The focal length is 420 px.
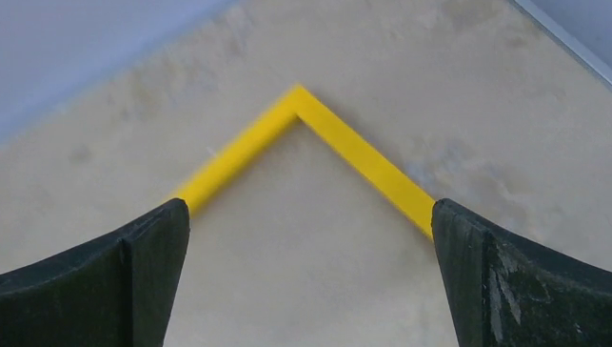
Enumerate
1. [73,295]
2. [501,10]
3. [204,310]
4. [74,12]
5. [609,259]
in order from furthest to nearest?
[74,12], [501,10], [204,310], [609,259], [73,295]

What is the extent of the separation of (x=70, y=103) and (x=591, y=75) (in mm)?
455

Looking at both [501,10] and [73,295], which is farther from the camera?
[501,10]

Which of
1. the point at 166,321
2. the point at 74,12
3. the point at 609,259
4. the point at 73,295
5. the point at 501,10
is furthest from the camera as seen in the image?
the point at 74,12

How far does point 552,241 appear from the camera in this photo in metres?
0.262

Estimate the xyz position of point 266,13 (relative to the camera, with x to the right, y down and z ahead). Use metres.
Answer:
(-0.037, -0.152, 0.392)

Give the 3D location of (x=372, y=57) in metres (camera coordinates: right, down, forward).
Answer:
(0.056, -0.098, 0.346)

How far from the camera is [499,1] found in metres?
0.338

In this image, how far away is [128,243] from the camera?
0.334 feet

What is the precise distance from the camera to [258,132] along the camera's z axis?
13.10 inches

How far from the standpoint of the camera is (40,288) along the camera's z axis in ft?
0.236

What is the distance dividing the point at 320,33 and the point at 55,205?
0.278m

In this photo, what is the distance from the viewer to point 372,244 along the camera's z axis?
0.944ft

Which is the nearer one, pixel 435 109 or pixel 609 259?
pixel 609 259

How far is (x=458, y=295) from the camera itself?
0.124 meters

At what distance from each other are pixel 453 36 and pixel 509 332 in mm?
295

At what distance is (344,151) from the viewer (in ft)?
1.004

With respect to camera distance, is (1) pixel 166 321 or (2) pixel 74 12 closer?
(1) pixel 166 321

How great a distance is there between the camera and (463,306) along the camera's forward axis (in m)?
0.119

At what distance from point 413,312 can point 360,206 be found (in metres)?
0.079

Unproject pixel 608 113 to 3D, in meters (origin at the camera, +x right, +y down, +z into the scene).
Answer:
(0.214, -0.042, 0.284)

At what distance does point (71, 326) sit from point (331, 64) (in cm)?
30.7

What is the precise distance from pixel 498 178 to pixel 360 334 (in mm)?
142
